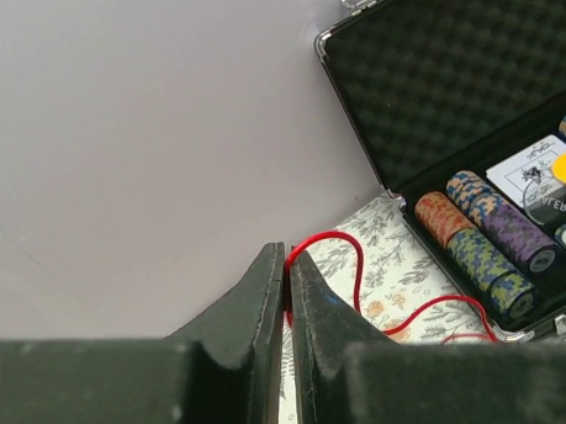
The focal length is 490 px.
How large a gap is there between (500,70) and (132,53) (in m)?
0.39

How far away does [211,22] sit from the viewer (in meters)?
0.45

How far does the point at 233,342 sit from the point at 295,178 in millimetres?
503

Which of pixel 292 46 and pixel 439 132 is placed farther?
pixel 439 132

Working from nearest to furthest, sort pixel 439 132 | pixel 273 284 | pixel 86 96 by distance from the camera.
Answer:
pixel 273 284 → pixel 86 96 → pixel 439 132

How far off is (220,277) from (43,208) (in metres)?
0.22

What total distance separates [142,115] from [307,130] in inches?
7.26

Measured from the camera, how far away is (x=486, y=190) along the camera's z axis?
1.662 ft

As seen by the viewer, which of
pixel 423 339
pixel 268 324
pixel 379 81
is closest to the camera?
pixel 268 324

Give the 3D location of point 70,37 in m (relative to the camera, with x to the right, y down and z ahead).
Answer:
(-0.179, -0.148, 0.406)

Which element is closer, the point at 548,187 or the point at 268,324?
the point at 268,324

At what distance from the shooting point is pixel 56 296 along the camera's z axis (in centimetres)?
51.7

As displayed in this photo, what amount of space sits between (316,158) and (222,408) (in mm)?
540

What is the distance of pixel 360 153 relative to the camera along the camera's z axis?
1.964ft

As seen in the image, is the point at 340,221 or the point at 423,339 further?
the point at 340,221

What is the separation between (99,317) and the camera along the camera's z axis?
553 millimetres

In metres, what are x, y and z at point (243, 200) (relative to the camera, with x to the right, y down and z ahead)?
(-0.045, -0.014, 0.558)

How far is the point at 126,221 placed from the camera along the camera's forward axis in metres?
0.51

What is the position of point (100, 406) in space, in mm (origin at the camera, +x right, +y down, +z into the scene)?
(-12, 12, 32)

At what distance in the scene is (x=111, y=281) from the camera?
1.759ft

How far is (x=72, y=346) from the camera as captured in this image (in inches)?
1.34

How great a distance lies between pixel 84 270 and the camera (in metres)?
0.52

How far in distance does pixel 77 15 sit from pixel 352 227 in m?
0.39
